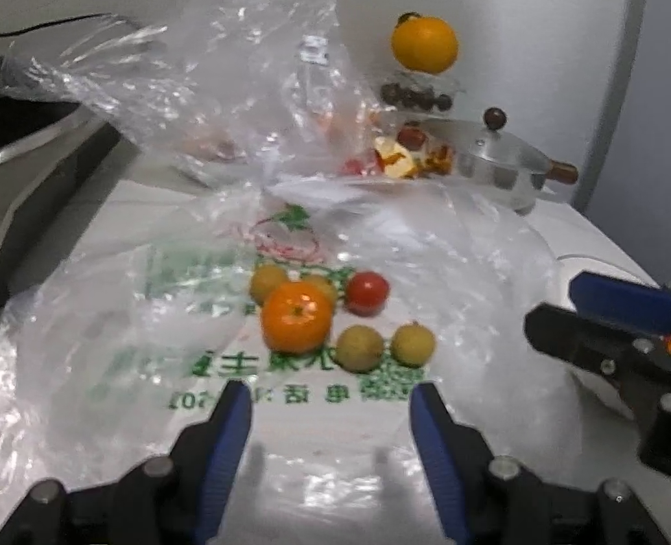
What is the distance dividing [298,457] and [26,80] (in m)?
0.426

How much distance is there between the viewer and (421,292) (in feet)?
0.891

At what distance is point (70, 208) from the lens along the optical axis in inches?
12.99

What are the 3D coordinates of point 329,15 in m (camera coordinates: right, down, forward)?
(-0.004, -0.255, 0.336)

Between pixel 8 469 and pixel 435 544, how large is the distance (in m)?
0.199

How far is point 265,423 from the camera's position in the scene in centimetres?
18.5

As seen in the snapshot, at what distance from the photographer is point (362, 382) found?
0.706 ft

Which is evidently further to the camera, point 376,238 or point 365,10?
point 365,10

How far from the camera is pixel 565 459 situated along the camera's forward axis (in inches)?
7.03

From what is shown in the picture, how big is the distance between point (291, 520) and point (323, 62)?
14.37 inches

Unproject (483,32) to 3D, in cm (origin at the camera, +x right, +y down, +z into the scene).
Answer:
(27.0, -44.2, 59.3)

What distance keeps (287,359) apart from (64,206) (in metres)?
0.285

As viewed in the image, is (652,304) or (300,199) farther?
(300,199)

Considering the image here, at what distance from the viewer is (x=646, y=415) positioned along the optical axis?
3.05 inches

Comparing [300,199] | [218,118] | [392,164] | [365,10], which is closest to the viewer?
[300,199]

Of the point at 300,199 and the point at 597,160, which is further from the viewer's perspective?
the point at 597,160

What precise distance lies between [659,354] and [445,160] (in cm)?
36.1

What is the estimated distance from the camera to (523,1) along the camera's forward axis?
22.13 inches

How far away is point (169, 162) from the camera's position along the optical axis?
1.152 ft

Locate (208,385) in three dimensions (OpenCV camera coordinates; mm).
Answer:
(-67, 59, 197)

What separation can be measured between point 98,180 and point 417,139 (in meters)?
0.408

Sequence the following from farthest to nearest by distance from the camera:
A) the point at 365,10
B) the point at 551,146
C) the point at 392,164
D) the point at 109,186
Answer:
1. the point at 551,146
2. the point at 365,10
3. the point at 392,164
4. the point at 109,186

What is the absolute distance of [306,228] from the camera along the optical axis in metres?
0.277
